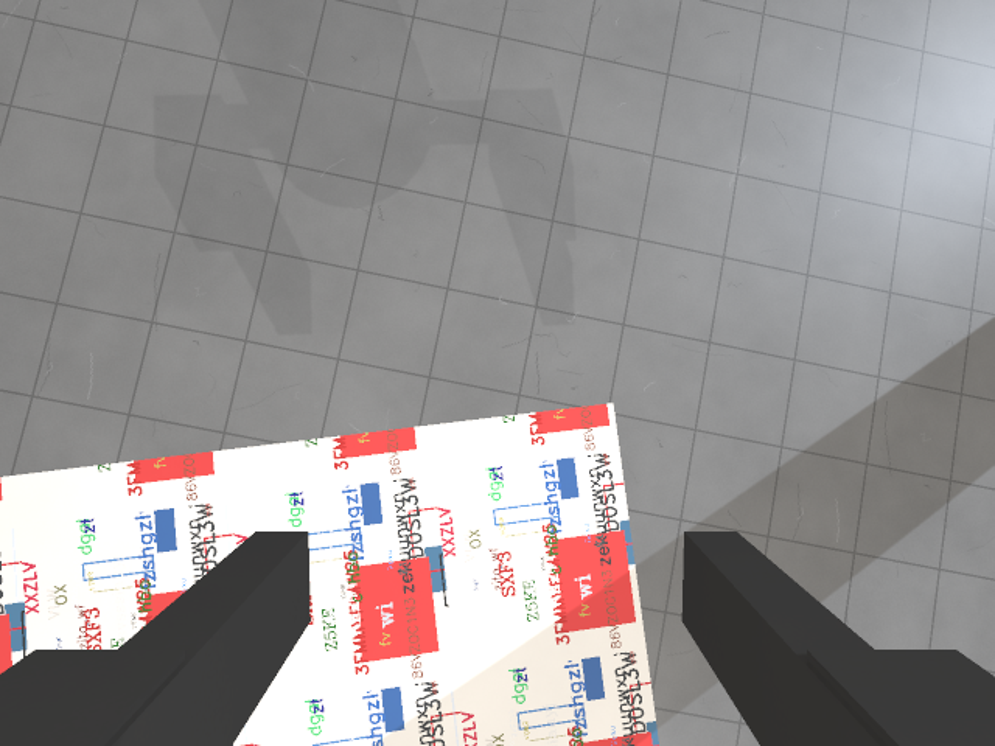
(1) Should the end effector go left or right so it's aligned with the sheet of paper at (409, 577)? Return JSON.
Solution: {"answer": "left"}
(2) Distance and direction, both horizontal and vertical, from the gripper's aim to the surface at (0, 610) (mm)? Return JSON. Positive means right and up.
Solution: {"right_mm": -219, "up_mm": -61}
(3) What's the left-right separation from the fingertips to the surface at (139, 491) (mm)? Return JSON. Positive means right.
Solution: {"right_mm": -162}
(4) Is the separation between the surface at (474, 22) and the tool tip below 100 millimetres? Return JSON.
Solution: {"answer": false}
(5) If I want the jaws centered on the sheet of paper vertically in the wrist view, how far up or down do I go (mm)? Return JSON. Count up as positive.
Solution: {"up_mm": -52}
(6) how far forward along the approach axis is the sheet of paper relative to the finger tips
Give it in mm. Return JSON.
Solution: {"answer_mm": 122}
(7) Range to the surface at (0, 610) (mm)? Return JSON.
Solution: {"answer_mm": 272}
